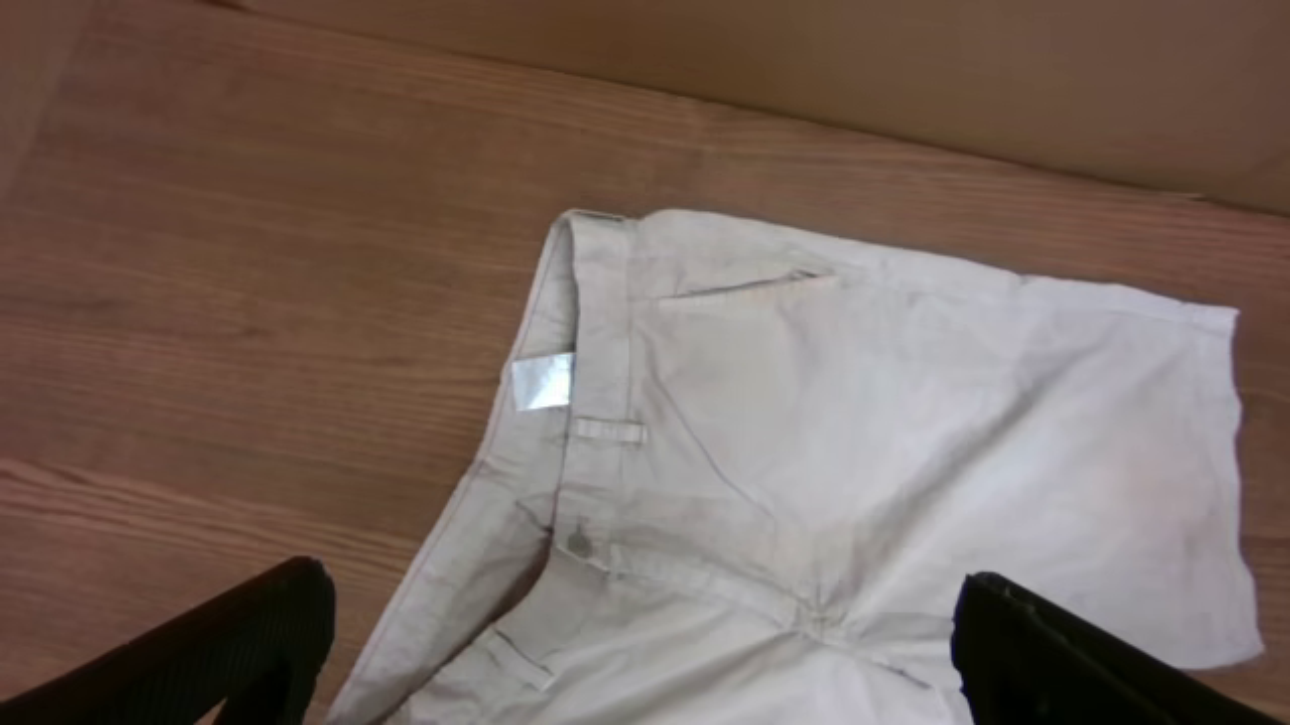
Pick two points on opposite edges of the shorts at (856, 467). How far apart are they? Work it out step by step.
Actual span ≈ 56.8 cm
Edges: (472, 467), (1236, 467)
Span in pixels = 1236 − 472 = 764 px
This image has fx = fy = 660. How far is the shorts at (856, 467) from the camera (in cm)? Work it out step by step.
Depth = focal length × actual span ÷ span in pixels = 660 × 56.8 ÷ 764 = 49.1 cm
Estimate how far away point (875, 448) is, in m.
0.478
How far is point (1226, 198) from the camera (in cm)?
53.3
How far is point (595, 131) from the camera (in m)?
0.521
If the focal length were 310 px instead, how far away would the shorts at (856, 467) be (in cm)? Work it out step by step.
Depth = focal length × actual span ÷ span in pixels = 310 × 56.8 ÷ 764 = 23.0 cm
